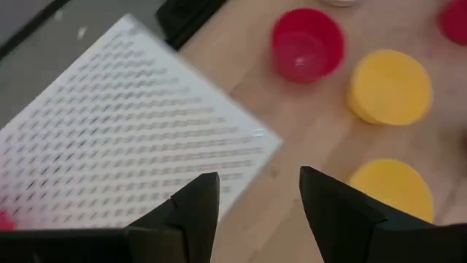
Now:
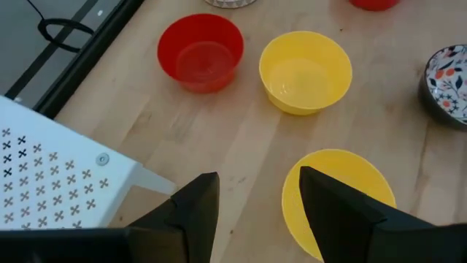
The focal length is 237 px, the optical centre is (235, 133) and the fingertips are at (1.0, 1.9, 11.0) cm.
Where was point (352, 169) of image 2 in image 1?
[405, 180]
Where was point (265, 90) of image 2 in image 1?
[350, 96]
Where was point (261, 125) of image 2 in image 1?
[335, 123]
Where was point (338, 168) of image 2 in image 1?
[393, 177]
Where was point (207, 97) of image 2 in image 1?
[295, 87]
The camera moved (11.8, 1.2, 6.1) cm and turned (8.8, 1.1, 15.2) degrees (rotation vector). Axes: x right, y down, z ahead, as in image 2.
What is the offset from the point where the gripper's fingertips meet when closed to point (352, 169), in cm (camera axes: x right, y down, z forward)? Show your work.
Match in image 1: (405, 180)
Lens distortion: small
With the camera's turn undone = (405, 180) rotated by (-8.8, -1.1, -15.2) degrees = (414, 171)
Shift in x = 414 - 352 = 62 px
Pixels from centre = 414 - 235 = 179 px
Depth = (focal length × move right - pixels from centre × move ahead) / shift = (237 × 11.8 - 179 × 6.1) / 62 = (2796.6 - 1091.9) / 62 = 1704.7 / 62 = 27.5 cm
Right of the camera = (x - centre x) × depth / focal length = (352 - 235) × 27.5 / 237 = 13.6 cm
Down from the camera = (y - centre y) × depth / focal length = (169 - 133) × 27.5 / 237 = 4.2 cm
Offset = (right, down, depth) - fingertips = (13.6, 4.2, 27.5) - (1.0, 1.9, 11.0) = (12.6, 2.3, 16.5) cm
Between the fingers? no
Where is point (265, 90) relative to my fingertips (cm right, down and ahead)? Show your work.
Match in image 1: (350, 96)
Lens distortion: small
With the camera's turn undone = (350, 96) rotated by (-8.8, -1.1, -15.2) degrees = (334, 105)
Shift in x = 334 - 265 = 69 px
Pixels from centre = 334 - 235 = 99 px
Depth = (focal length × move right - pixels from centre × move ahead) / shift = (237 × 11.8 - 99 × 6.1) / 69 = (2796.6 - 603.9) / 69 = 2192.7 / 69 = 31.8 cm
Right of the camera = (x - centre x) × depth / focal length = (265 - 235) × 31.8 / 237 = 4.0 cm
Down from the camera = (y - centre y) × depth / focal length = (90 - 133) × 31.8 / 237 = -5.8 cm
Offset = (right, down, depth) - fingertips = (4.0, -5.8, 31.8) - (1.0, 1.9, 11.0) = (3.0, -7.7, 20.8) cm
Between the fingers? no
